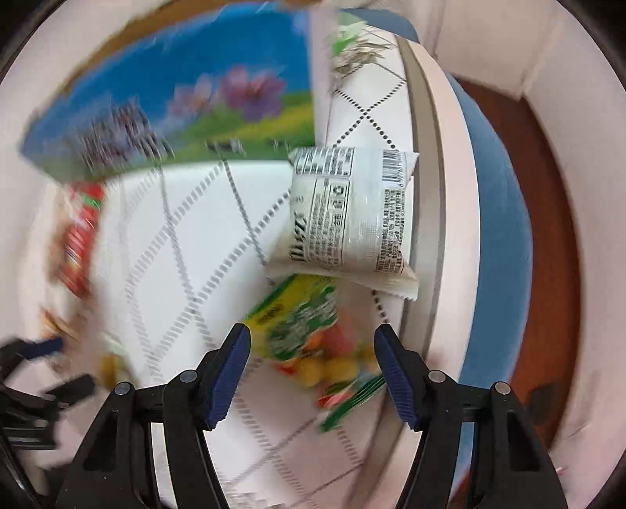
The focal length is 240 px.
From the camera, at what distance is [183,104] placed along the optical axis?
10.2 centimetres

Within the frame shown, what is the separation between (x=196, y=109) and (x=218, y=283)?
0.116 m

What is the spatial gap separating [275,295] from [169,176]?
149 mm

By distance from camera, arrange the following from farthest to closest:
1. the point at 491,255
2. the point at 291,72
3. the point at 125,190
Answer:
the point at 125,190 > the point at 491,255 > the point at 291,72

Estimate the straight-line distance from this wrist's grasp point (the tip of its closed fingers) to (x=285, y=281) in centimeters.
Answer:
3.8

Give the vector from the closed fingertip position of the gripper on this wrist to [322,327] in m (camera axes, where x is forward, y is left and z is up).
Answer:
(0.014, -0.005, -0.002)

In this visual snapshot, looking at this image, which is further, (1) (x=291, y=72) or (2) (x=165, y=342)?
(2) (x=165, y=342)

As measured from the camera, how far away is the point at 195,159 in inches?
6.51

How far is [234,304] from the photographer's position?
15.5 centimetres

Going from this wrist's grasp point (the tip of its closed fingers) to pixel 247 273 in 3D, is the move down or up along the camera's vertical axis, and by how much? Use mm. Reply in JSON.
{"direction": "up", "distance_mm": 30}

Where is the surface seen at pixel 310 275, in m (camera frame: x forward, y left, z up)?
(0.147, 0.001, -0.007)

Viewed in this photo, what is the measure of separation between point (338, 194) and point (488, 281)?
0.114m

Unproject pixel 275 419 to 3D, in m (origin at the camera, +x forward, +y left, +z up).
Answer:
(0.148, 0.027, -0.113)

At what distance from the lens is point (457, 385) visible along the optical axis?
0.197 ft

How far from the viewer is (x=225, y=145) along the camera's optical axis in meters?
0.148

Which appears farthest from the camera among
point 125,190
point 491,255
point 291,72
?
point 125,190

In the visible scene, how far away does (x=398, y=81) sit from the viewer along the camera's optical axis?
6.60 inches

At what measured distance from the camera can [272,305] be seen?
5.87 inches

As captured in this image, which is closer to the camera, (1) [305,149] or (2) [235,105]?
(2) [235,105]

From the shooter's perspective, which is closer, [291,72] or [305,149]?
[291,72]

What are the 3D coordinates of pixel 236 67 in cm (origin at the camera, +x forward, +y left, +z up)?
(8.1, 3.6, 9.3)

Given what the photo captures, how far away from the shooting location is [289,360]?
14.5cm

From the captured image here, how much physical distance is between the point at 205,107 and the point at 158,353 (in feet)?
0.598

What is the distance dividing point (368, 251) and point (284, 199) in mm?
73

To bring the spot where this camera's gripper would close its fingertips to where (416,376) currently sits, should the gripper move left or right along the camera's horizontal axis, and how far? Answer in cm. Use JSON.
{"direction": "right", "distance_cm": 3.4}

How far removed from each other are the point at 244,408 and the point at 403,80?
1.037ft

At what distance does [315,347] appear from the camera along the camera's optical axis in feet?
0.469
